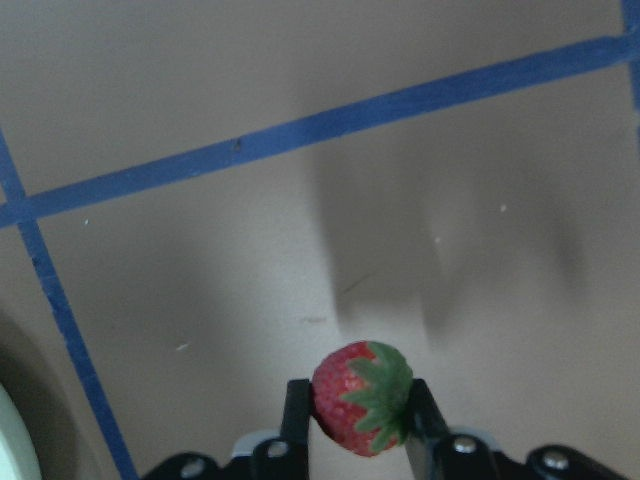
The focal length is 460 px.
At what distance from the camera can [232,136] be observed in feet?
0.56

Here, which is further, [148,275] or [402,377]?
[148,275]

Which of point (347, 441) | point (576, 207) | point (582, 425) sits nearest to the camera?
point (347, 441)

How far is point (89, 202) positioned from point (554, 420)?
0.20m

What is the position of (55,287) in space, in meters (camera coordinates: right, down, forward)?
(-0.114, 0.020, 0.199)

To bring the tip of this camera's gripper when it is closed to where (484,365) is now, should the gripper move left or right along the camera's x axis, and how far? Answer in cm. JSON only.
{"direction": "right", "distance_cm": 5.1}

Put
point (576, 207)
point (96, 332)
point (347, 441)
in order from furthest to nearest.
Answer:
point (96, 332)
point (576, 207)
point (347, 441)

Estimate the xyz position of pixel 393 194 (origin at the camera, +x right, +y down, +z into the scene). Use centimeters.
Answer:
(2.6, -1.7, 16.7)

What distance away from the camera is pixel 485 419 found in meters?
0.18

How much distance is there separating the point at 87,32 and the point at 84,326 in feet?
0.39

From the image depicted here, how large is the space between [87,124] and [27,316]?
9.2 cm

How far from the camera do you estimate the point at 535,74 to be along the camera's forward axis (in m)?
0.15

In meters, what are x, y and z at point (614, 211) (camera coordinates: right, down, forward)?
(0.100, -0.010, 0.158)

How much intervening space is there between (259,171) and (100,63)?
0.233 ft

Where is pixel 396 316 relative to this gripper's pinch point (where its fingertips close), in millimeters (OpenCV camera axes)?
(17, -29, 18)

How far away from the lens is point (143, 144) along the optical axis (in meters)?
0.18

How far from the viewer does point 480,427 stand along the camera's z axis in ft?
0.61

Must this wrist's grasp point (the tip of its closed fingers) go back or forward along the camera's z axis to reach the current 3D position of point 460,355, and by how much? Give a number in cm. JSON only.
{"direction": "forward", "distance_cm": 1.9}

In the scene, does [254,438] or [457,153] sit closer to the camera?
[457,153]

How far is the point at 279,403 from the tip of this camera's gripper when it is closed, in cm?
4.9

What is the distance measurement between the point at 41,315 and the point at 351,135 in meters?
0.16

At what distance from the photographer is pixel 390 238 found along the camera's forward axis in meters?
0.17

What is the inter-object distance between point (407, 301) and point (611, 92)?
97 millimetres

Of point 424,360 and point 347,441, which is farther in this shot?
point 424,360

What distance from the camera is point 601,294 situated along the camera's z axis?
0.543 ft

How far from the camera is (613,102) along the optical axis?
0.15 meters

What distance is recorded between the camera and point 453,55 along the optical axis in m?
0.15
